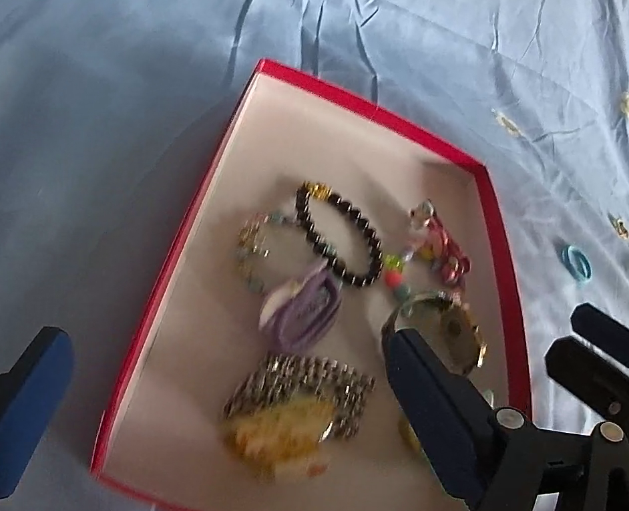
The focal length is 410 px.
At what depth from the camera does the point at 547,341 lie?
0.900 ft

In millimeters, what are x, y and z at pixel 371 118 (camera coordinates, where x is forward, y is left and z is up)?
(308, -47, 105)

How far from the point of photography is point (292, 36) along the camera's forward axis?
1.224 feet

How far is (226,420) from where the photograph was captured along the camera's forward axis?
159mm

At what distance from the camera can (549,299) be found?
303 mm

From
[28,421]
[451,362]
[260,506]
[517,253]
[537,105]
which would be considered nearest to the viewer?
[28,421]

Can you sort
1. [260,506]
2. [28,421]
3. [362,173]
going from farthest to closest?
1. [362,173]
2. [260,506]
3. [28,421]

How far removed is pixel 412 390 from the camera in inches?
3.78

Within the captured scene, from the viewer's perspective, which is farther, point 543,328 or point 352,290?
point 543,328

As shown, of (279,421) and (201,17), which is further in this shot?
(201,17)

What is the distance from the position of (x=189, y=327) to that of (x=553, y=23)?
624 mm

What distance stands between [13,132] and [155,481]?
220mm

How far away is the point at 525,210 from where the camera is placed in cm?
35.3

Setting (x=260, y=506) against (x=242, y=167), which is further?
(x=242, y=167)

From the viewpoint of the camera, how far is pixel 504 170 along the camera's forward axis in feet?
1.18

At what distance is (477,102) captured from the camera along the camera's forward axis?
1.419ft

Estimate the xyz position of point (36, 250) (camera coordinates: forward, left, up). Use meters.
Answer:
(0.168, 0.134, 0.000)

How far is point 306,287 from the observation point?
0.638 ft

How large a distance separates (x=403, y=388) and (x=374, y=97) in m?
0.31

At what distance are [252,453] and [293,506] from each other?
4.0 centimetres

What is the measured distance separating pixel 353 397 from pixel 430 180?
194mm

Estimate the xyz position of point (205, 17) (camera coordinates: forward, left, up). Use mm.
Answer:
(344, 98, 233)

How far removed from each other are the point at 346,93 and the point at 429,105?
114mm
